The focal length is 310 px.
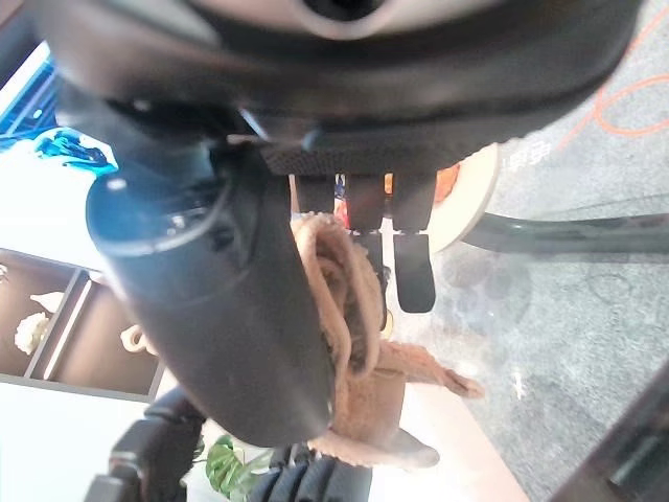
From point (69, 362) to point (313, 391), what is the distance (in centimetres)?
176.5

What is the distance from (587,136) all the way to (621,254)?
12.27 inches

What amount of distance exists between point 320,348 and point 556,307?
66.9cm

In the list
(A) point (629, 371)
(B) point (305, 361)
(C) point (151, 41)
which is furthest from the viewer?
(A) point (629, 371)

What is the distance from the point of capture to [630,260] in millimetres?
513

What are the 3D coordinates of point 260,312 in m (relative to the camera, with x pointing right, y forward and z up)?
(-0.015, 0.063, -0.010)

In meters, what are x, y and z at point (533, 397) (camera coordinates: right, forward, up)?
(0.364, 0.570, -0.249)

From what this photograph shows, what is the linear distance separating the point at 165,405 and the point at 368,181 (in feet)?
0.47

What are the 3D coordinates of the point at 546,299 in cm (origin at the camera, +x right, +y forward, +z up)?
(42.1, 62.2, -7.7)

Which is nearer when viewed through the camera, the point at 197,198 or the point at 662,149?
the point at 197,198

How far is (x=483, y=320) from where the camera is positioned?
74.9 centimetres

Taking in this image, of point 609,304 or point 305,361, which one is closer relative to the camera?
point 305,361

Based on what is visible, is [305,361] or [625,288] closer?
[305,361]

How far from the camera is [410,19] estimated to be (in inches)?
1.45

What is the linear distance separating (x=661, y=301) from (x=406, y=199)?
0.57 metres

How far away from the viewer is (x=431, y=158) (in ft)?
0.21

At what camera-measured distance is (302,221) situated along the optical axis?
0.309 ft

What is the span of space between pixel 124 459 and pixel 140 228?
129 millimetres

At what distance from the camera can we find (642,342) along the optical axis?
454 millimetres

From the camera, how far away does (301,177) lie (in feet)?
0.38

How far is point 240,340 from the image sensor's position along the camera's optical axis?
0.212 feet

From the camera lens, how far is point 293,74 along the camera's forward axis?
0.04 m

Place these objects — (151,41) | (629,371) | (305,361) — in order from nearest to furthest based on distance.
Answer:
(151,41) → (305,361) → (629,371)
